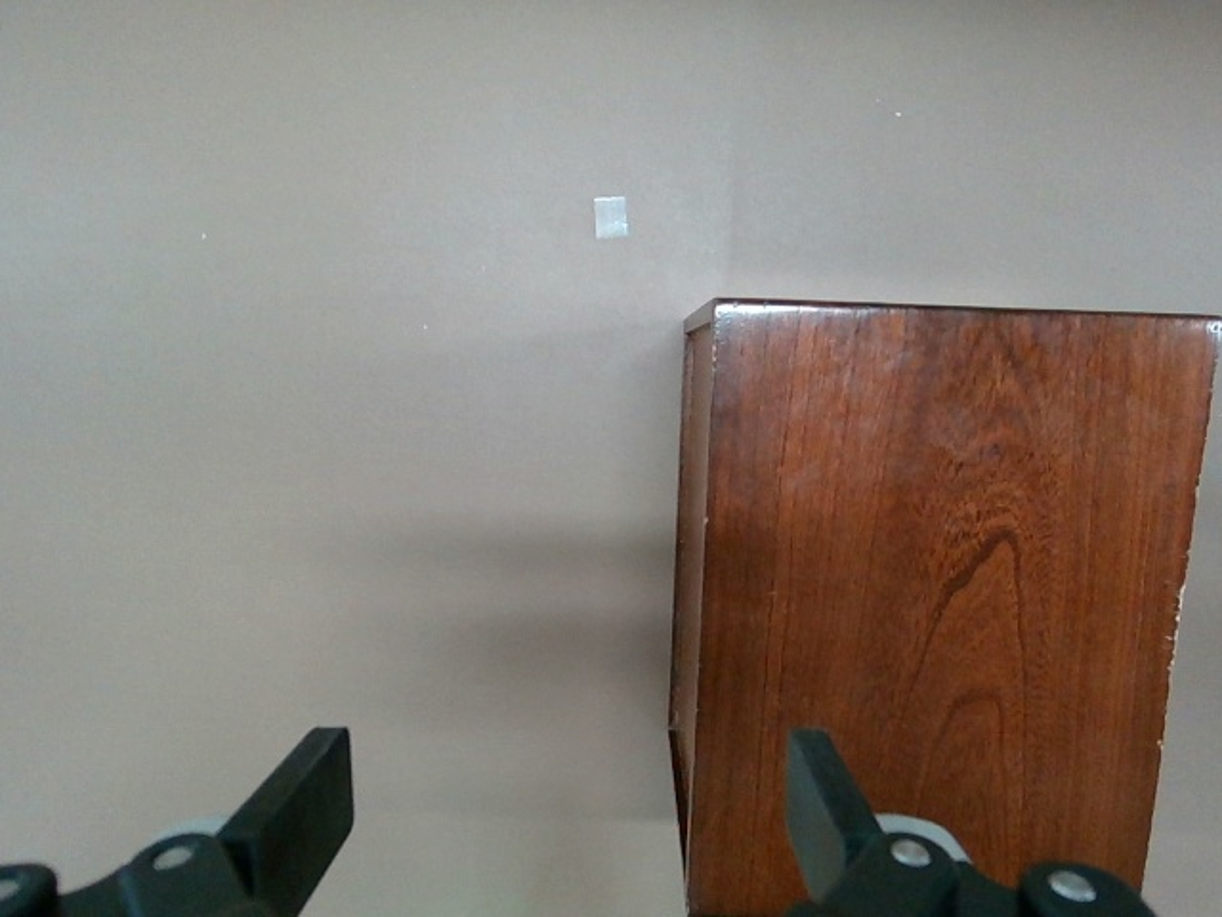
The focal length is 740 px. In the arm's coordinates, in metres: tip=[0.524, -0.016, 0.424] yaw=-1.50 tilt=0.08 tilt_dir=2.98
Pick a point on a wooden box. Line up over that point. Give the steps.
Wooden box: at (936, 591)
Going straight down, the gripper lands at: (613, 456)
Error right in the picture ≈ 0.173 m
Error up in the picture ≈ -0.043 m
Picture right, in the arm's axes = (cos(yaw), sin(yaw)) = (cos(-1.50), sin(-1.50)) = (0.071, -0.997)
Picture up, in the arm's axes = (-sin(yaw), cos(yaw)) = (0.997, 0.071)
Move = error right * picture right + error up * picture up = 0.173 * (0.071, -0.997) + (-0.043) * (0.997, 0.071) = (-0.031, -0.176) m
Goal = tip + move = (0.524, -0.016) + (-0.031, -0.176) = (0.493, -0.192) m
Length of the move = sqrt((-0.031)^2 + (-0.176)^2) = 0.179 m
Lined up to begin with (within 0.02 m)? 0.179 >= 0.02, so no
